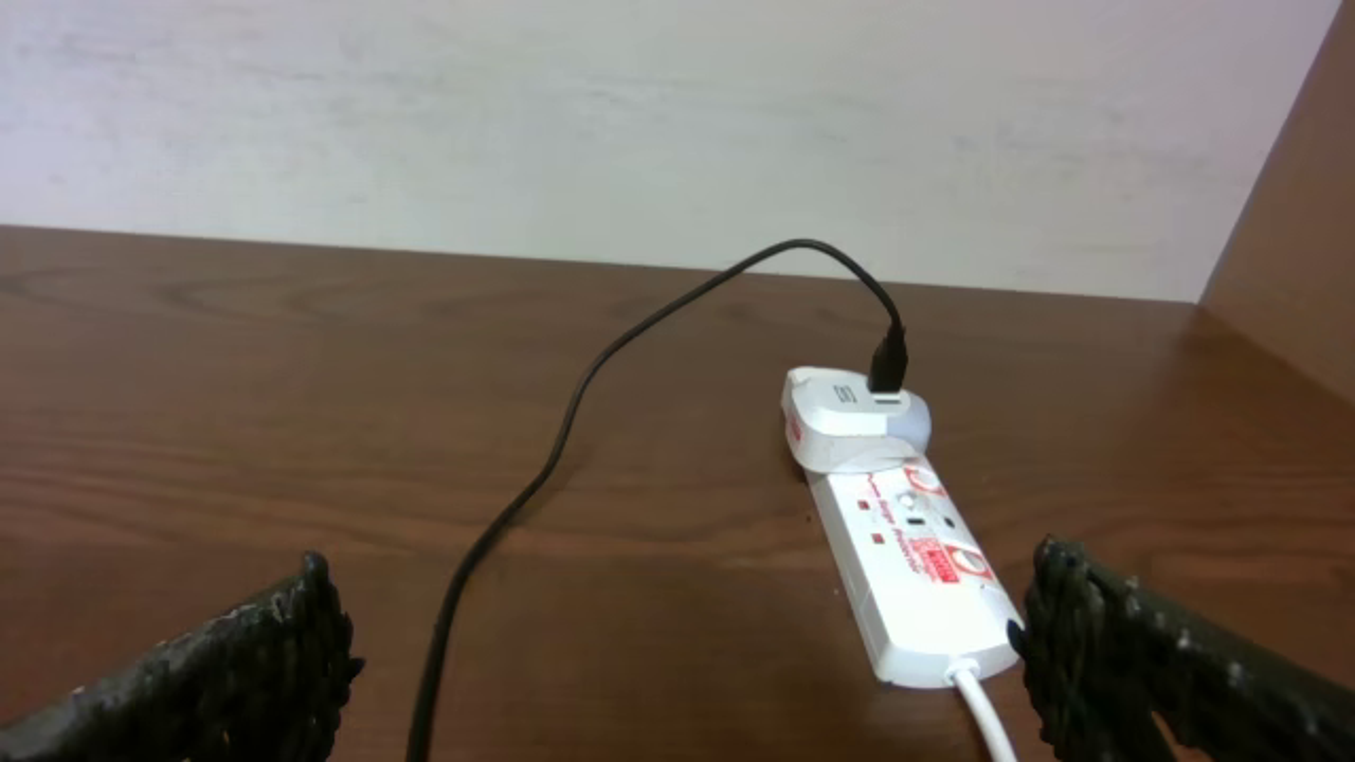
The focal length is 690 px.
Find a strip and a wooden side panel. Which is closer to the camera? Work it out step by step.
Strip: at (913, 570), depth ≈ 29.0 cm
Wooden side panel: at (1292, 212), depth ≈ 56.1 cm
Comparison: 29.0 < 56.1
Closer to the camera: strip
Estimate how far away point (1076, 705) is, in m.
0.09
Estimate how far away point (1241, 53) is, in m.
0.55
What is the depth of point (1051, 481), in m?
0.40
